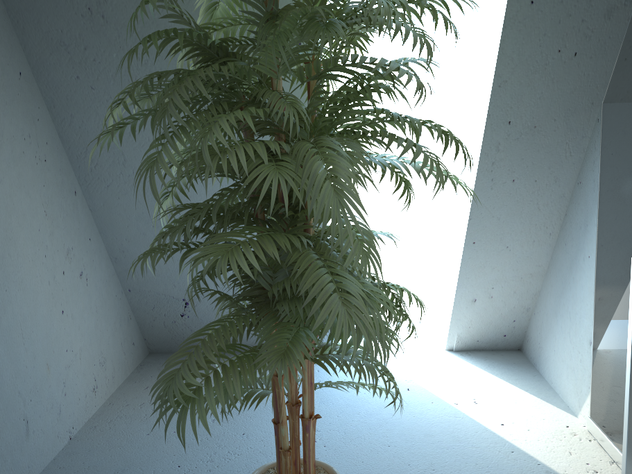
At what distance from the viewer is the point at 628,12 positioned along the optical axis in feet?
7.09

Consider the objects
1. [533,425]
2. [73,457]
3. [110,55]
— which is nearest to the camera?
[110,55]

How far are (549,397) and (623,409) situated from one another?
0.69 metres

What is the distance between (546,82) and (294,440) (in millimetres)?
1624

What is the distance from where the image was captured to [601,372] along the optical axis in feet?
8.20

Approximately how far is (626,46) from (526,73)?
342 mm

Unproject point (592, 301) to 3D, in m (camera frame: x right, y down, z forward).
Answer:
(1.15, 0.27, 2.56)

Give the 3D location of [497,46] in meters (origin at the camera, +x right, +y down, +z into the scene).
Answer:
(0.67, -0.71, 2.28)

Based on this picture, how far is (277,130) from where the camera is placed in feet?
5.11

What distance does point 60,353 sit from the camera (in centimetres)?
257

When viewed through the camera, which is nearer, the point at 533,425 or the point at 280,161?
the point at 280,161

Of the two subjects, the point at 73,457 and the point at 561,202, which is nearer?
the point at 73,457

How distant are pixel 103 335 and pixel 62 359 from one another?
452mm

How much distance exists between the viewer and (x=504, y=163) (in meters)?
2.65

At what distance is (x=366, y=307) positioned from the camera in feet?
4.39

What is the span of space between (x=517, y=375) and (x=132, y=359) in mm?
2101

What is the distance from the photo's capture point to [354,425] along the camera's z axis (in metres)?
2.73

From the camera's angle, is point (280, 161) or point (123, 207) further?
point (123, 207)

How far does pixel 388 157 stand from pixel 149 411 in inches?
74.0

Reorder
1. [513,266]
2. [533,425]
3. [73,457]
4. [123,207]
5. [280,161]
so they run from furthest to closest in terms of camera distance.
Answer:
[513,266], [123,207], [533,425], [73,457], [280,161]

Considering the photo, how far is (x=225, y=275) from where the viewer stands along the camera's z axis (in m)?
1.26

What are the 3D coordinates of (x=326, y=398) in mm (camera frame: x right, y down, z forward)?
(51, 791, 3023)

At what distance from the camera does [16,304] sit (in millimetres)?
2237
